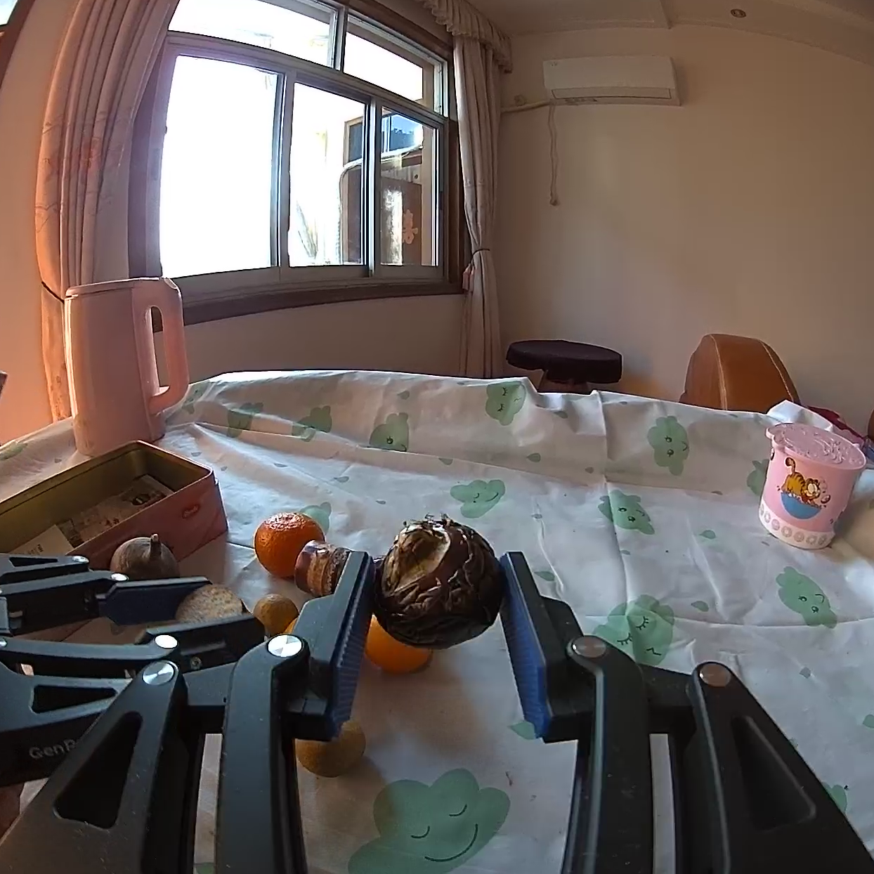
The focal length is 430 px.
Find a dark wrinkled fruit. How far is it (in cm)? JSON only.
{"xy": [440, 582], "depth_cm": 10.2}
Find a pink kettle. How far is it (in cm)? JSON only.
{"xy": [120, 404], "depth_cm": 43.1}
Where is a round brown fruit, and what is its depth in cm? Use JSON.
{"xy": [327, 759], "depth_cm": 13.0}
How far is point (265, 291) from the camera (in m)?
1.393
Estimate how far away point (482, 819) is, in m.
0.120
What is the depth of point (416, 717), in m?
0.169
